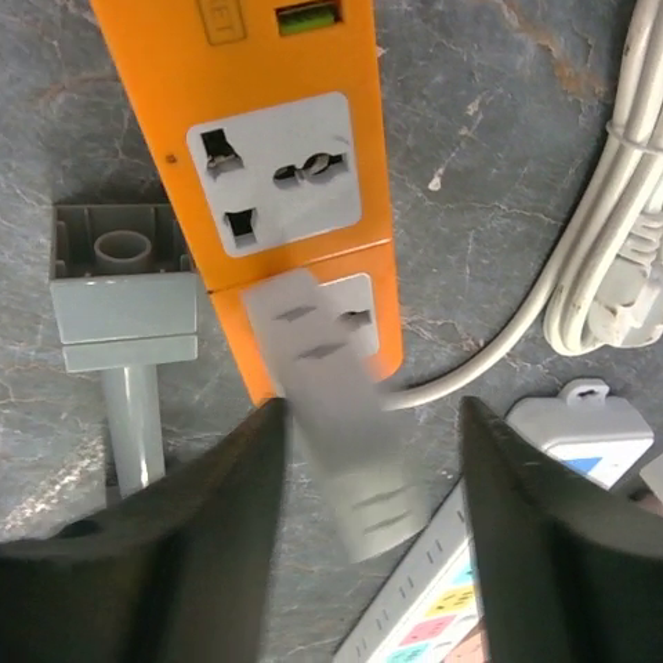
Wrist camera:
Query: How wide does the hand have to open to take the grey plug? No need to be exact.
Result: 20 millimetres
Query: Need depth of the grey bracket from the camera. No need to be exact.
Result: 138 millimetres
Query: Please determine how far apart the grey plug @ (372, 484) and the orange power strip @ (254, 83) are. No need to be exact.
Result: 83 millimetres
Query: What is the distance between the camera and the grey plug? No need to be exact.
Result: 127 millimetres
